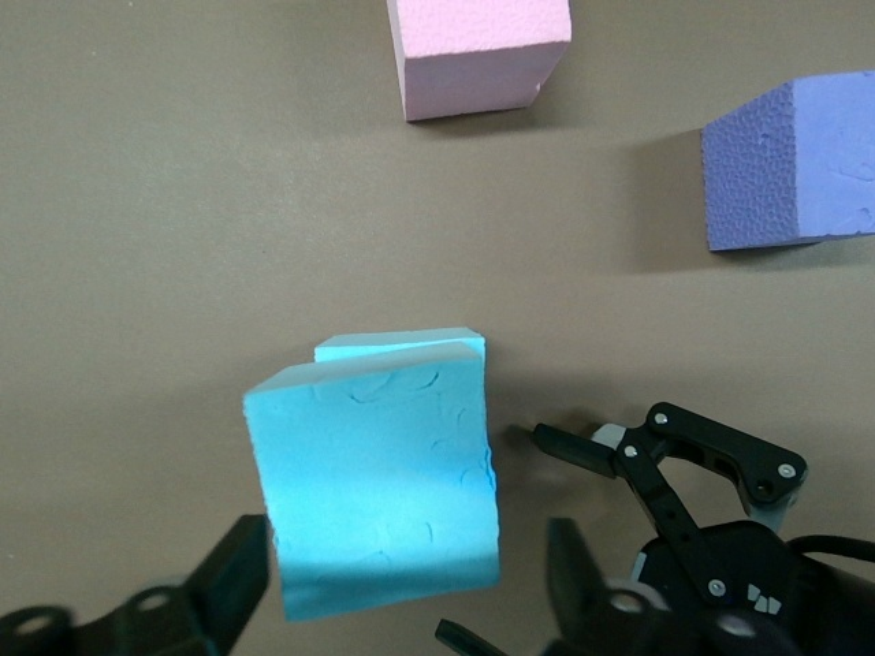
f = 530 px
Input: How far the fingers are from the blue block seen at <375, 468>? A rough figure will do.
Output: 5 cm
